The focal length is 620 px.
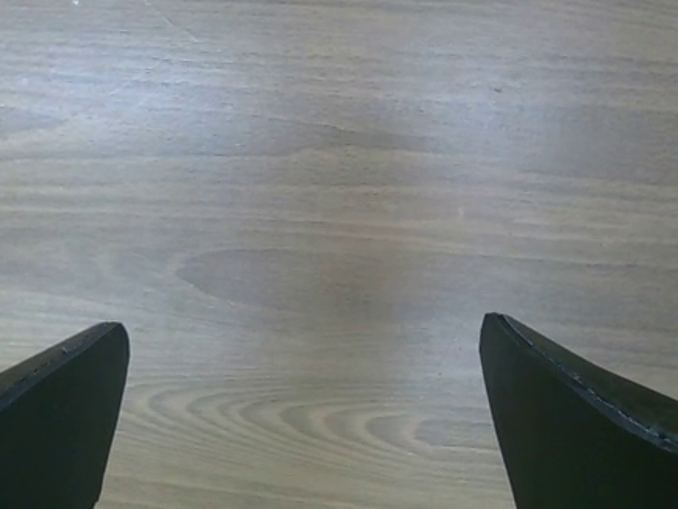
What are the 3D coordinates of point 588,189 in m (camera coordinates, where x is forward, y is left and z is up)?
(0.272, -0.109, 0.028)

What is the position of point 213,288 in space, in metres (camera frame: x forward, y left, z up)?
(0.292, 0.060, -0.016)

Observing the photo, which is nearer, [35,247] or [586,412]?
[586,412]

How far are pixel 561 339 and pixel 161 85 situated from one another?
21.6 centimetres

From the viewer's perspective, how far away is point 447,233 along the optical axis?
28.0 cm

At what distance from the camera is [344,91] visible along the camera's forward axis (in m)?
0.27

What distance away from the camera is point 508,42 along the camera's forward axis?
26.3cm

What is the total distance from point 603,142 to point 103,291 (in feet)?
0.79

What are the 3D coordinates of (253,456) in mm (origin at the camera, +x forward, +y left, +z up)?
(307, 43, -101)

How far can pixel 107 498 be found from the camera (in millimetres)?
317

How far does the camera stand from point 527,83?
0.27 metres

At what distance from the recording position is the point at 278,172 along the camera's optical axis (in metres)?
0.28

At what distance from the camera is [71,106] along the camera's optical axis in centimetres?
28.1

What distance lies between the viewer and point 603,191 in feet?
0.89

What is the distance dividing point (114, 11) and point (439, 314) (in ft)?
0.66

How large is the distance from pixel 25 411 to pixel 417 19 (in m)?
0.23

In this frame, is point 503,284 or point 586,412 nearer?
point 586,412

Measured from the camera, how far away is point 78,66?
27.7 centimetres

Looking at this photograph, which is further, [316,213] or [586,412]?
[316,213]

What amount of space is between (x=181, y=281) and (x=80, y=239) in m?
0.05

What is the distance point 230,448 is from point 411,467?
0.09 metres
